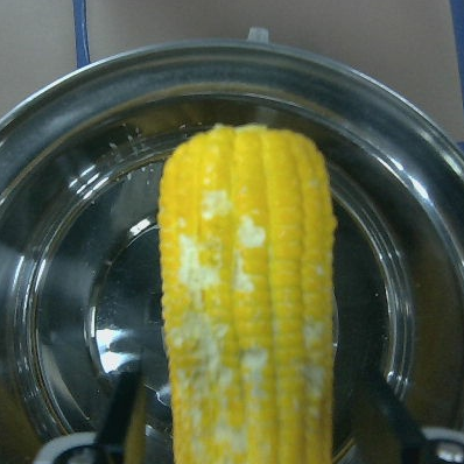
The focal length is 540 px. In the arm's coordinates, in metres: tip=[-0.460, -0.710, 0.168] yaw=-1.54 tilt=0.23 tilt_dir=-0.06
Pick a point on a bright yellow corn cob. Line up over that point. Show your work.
Bright yellow corn cob: at (248, 309)
Going straight down, the gripper lands at: (246, 398)
Error right in the picture ≈ 0.001 m
Error up in the picture ≈ 0.026 m
Picture right, in the arm's axes = (cos(yaw), sin(yaw)) = (cos(-1.54), sin(-1.54)) = (0.031, -1.000)
Picture up, in the arm's axes = (-sin(yaw), cos(yaw)) = (1.000, 0.031)
Move = error right · picture right + error up · picture up = 0.001 · (0.031, -1.000) + 0.026 · (1.000, 0.031) = (0.026, 0.000) m
Target = tip + move = (-0.460, -0.710) + (0.026, 0.000) = (-0.434, -0.710) m
Distance to move = √(0.026² + 0.000²) = 0.026 m
Lined up to begin with (within 0.02 m)? 0.026 ≥ 0.02, so no
